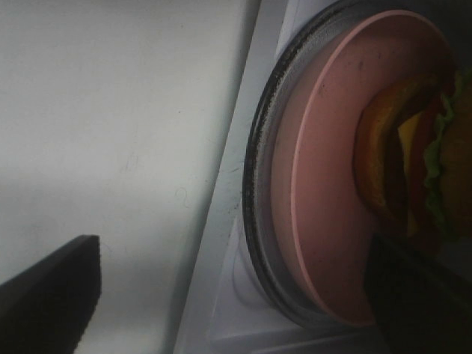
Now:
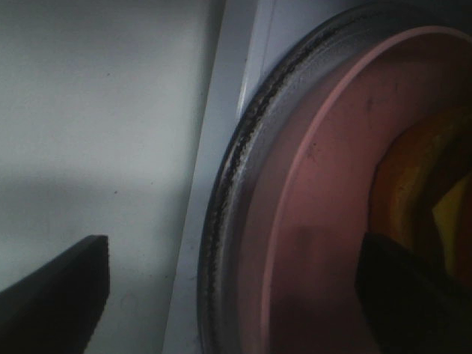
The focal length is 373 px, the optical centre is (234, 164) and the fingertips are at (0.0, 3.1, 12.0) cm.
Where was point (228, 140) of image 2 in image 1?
[270, 73]
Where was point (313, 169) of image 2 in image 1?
[321, 103]
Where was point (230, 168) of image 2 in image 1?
[270, 92]
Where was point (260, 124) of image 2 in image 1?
[290, 66]
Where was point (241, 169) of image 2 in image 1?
[276, 95]
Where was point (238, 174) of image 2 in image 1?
[274, 97]
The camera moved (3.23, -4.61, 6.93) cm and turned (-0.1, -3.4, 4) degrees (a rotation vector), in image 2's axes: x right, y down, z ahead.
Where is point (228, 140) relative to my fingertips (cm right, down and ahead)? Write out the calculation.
In image 1: (270, 73)
Lens distortion: small
Without the rotation = (270, 73) rotated by (0.1, 3.4, -4) degrees = (286, 69)
Parallax in y = 69 - 140 = -71 px
Pixels from centre = 69 - 164 = -95 px
Depth = (focal length · move down - pixels from centre · move ahead) / parallax = (373 · (-4.61) - (-95) · 6.93) / (-71) = (-1719.53 - (-658.35)) / (-71) = -1061.18 / (-71) = 14.9 cm
Right of the camera = (x - centre x) · depth / focal length = (228 - 234) · 14.9 / 373 = -0.2 cm
Down from the camera = (y - centre y) · depth / focal length = (140 - 164) · 14.9 / 373 = -1.0 cm
Offset = (right, down, depth) - fingertips = (-0.2, -1.0, 14.9) - (0.0, 3.1, 12.0) = (-0.2, -4.1, 2.9) cm
Is that point where the fingertips would close? no
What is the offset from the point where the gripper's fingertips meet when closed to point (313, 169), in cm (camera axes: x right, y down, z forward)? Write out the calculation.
In image 1: (321, 103)
Lens distortion: small
Without the rotation = (321, 103) rotated by (0.1, 3.4, -4) degrees = (340, 95)
Parallax in y = 95 - 169 = -74 px
Pixels from centre = 95 - 164 = -69 px
Depth = (focal length · move down - pixels from centre · move ahead) / parallax = (373 · (-4.61) - (-69) · 6.93) / (-74) = (-1719.53 - (-478.17)) / (-74) = -1241.36 / (-74) = 16.8 cm
Right of the camera = (x - centre x) · depth / focal length = (313 - 234) · 16.8 / 373 = 3.6 cm
Down from the camera = (y - centre y) · depth / focal length = (169 - 164) · 16.8 / 373 = 0.2 cm
Offset = (right, down, depth) - fingertips = (3.6, 0.2, 16.8) - (0.0, 3.1, 12.0) = (3.6, -2.9, 4.8) cm
Is that point where the fingertips would close? no
